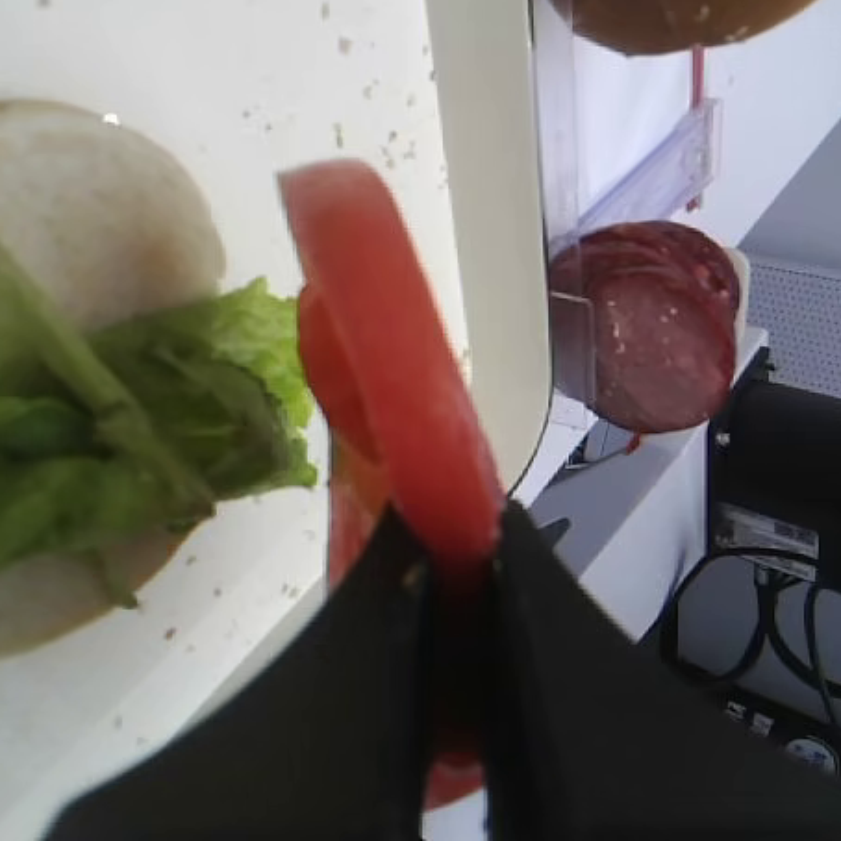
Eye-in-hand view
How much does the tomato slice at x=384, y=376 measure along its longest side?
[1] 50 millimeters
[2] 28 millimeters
[1] 50 millimeters
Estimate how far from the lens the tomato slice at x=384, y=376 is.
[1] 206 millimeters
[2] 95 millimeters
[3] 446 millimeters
[2] 95 millimeters
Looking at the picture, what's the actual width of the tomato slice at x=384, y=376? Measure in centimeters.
1.1 centimeters
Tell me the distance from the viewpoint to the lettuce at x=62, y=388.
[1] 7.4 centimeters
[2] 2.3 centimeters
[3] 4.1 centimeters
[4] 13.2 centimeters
[4] 13.2 centimeters
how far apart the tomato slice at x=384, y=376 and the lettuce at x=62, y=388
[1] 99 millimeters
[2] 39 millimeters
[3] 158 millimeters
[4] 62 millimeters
[4] 62 millimeters
